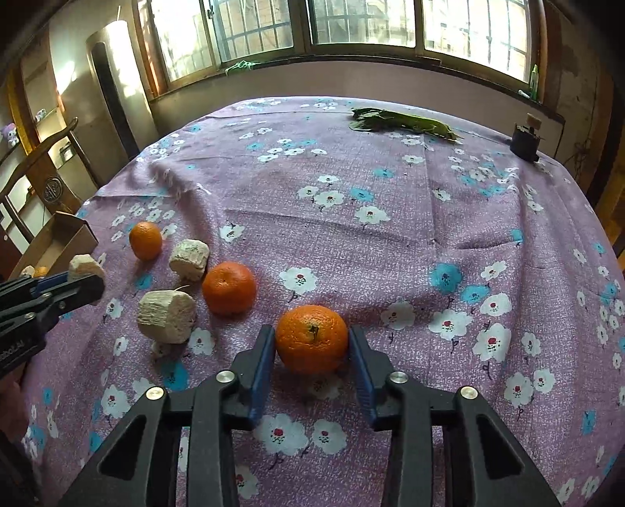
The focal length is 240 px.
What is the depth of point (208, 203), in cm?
20.7
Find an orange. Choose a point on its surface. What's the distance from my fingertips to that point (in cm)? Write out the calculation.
Where the fingertips would meet: at (311, 335), depth ~ 12.9 cm
Orange: at (311, 333), depth ~ 10.5 cm
Forward = object depth - fingertip depth = 10.5 - 12.9 = -2.4 cm
Right of the fingertips ~ 0.0 cm
Down from the fingertips ~ -0.8 cm
Total distance = sqrt(forward**2 + right**2 + down**2) = sqrt((-2.4)**2 + 0.0**2 + (-0.8)**2) = 2.5 cm
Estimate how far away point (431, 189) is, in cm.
21.0
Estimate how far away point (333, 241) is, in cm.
17.7
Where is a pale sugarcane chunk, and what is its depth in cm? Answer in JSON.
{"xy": [166, 317], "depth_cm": 12.0}
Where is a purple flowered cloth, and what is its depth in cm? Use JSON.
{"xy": [474, 265], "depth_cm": 14.5}
